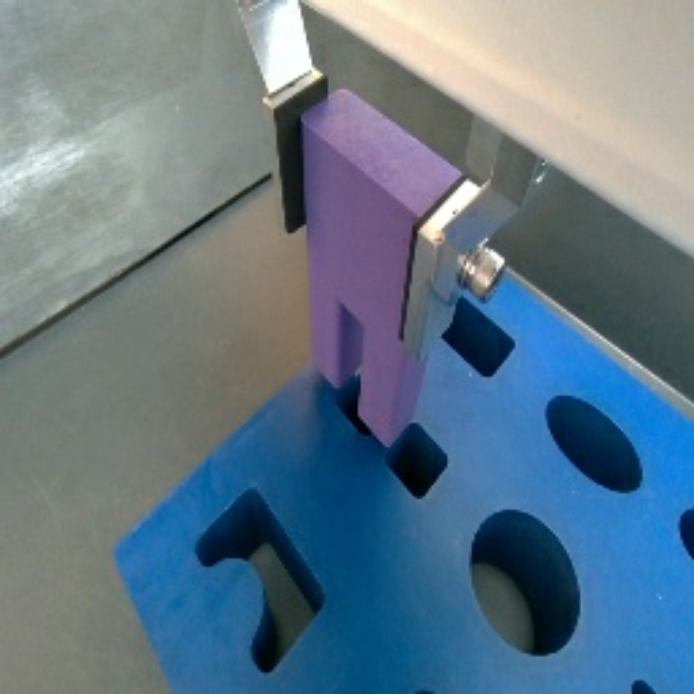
Prompt: For pixel x=348, y=386 and the blue board near x=367, y=557, which is farther from the camera?
Response: Farther: pixel x=348, y=386

Prompt: pixel x=424, y=451 vs pixel x=234, y=611, which is further away
Response: Pixel x=424, y=451, it's more distant.

Prompt: i need the depth for pixel x=269, y=226
Response: Its depth is about 35.1 centimeters.

Prompt: How far is pixel x=234, y=55 from me, looking through this camera?
Response: Estimated at 37.2 centimeters.

Prompt: Give me the direct distance from pixel x=478, y=516 to the blue board near x=367, y=557.
Response: 5.0 centimeters

Prompt: camera to pixel x=478, y=516 distance pls
Response: That's 18.2 centimeters.

Prompt: What's the straight distance from pixel x=313, y=283 over to pixel x=234, y=611?
Response: I get 10.2 centimeters.

Prompt: Can you estimate how far pixel x=348, y=386 is from pixel x=424, y=451?
Response: Roughly 4.5 centimeters in a straight line.

